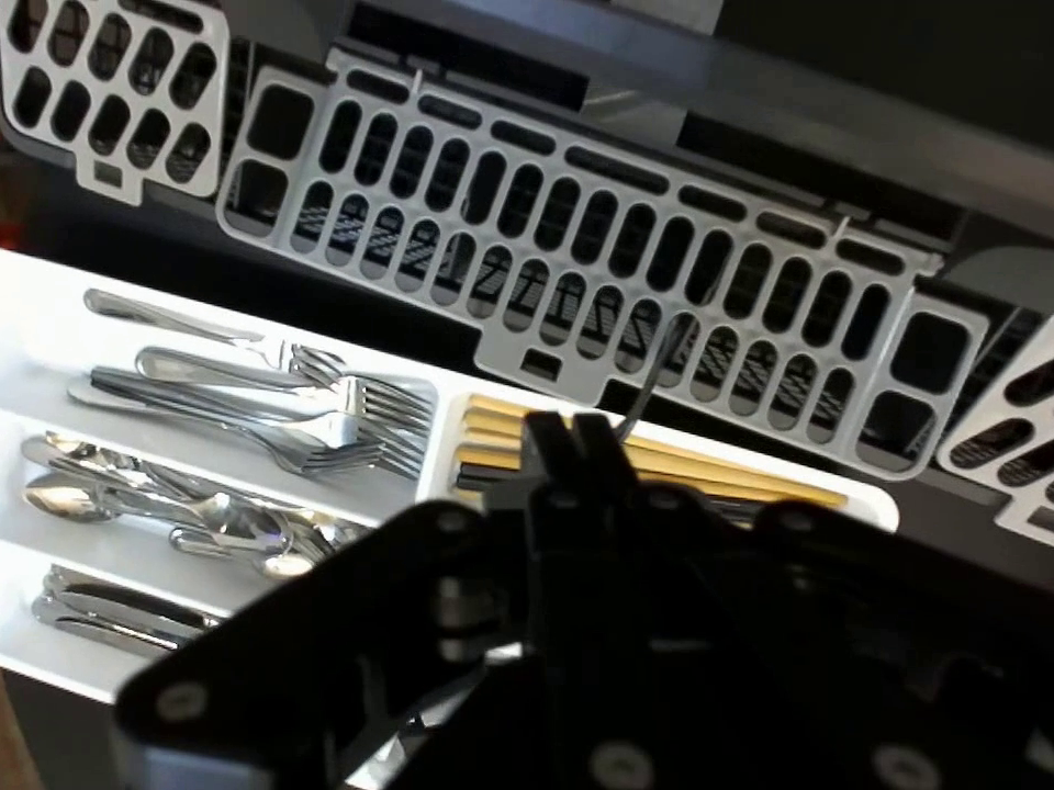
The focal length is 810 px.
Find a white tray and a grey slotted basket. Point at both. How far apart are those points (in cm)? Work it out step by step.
White tray: at (35, 341), depth ≈ 49.6 cm
Grey slotted basket: at (524, 226), depth ≈ 27.5 cm
Offset across the image ≈ 27.6 cm
Depth offset = 49.6 - 27.5 = 22.1 cm
Distance = √(offset across the image² + depth offset²) = √(27.6² + 22.1²) = 35.4 cm
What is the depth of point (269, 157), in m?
0.283
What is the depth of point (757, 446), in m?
0.393
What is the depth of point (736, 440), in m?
0.396
